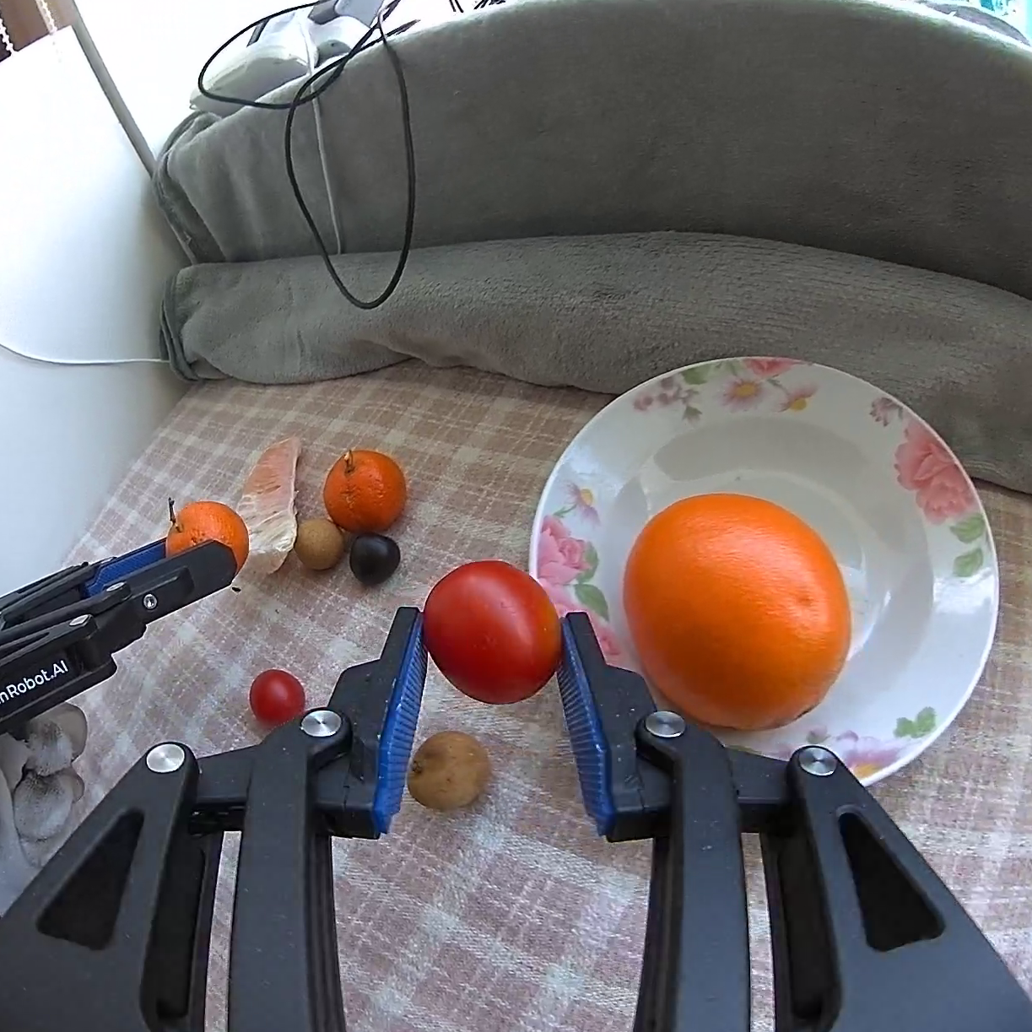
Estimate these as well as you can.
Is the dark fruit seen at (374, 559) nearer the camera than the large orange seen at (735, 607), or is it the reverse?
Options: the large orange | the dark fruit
the large orange
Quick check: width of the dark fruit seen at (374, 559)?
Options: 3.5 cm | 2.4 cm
2.4 cm
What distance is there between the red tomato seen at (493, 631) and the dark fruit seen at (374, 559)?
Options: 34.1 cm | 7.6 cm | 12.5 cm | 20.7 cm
12.5 cm
